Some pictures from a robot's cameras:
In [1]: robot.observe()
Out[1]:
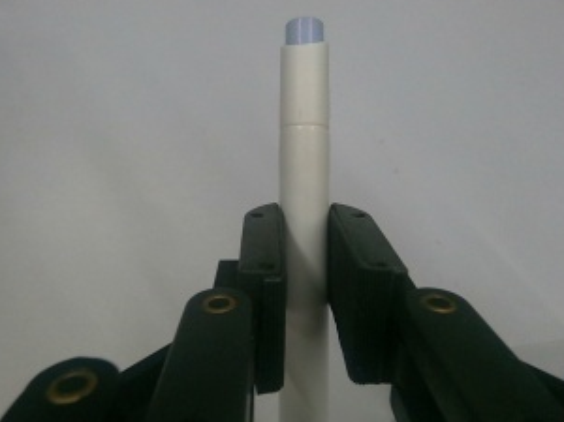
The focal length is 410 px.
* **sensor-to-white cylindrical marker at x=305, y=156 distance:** 8.6 centimeters
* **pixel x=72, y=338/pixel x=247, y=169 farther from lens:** Pixel x=247, y=169
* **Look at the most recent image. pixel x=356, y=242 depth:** 7.8 centimeters
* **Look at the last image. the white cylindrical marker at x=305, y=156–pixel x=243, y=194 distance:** 12.9 centimeters
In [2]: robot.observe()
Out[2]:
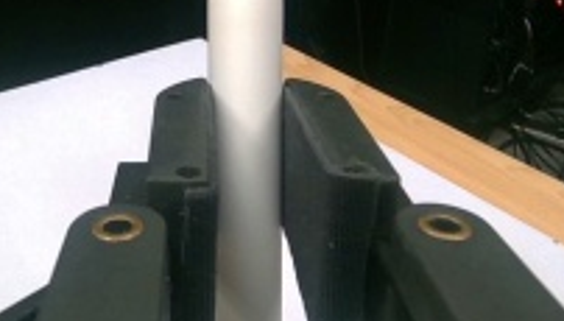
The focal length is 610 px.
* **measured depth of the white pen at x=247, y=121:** 8.8 centimeters
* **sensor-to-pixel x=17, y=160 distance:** 44.5 centimeters
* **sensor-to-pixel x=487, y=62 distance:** 182.0 centimeters
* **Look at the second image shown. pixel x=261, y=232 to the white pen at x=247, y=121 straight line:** 1.7 centimeters
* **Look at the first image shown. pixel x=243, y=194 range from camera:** 21.2 centimeters
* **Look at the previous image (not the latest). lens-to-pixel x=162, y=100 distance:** 23.0 centimeters
